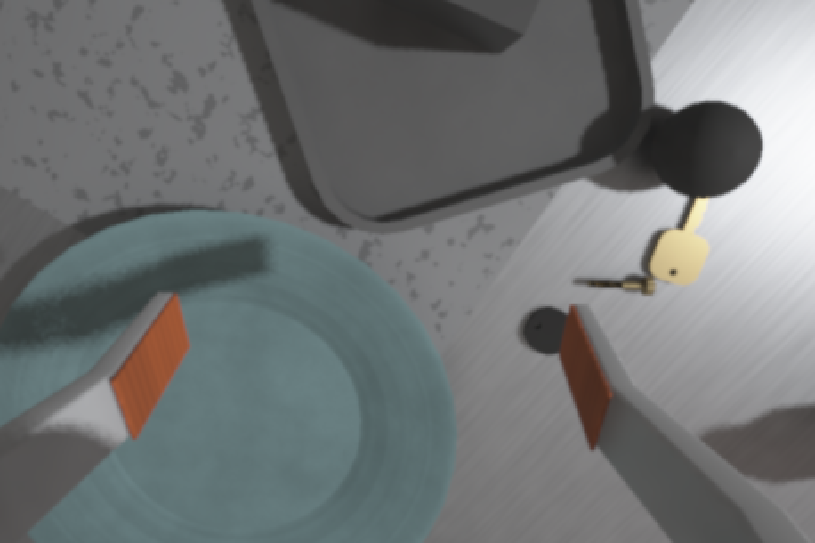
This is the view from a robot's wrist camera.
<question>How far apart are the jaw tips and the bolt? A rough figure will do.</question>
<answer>166 millimetres.</answer>
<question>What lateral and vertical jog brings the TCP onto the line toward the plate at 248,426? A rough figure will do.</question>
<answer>78 millimetres to the left, then 127 millimetres down.</answer>
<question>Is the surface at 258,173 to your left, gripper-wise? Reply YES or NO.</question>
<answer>YES.</answer>
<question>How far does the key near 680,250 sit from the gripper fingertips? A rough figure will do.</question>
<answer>181 millimetres.</answer>
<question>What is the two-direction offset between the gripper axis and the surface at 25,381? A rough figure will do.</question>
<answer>180 millimetres to the left, then 92 millimetres down.</answer>
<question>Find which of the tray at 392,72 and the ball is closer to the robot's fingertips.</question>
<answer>The tray.</answer>
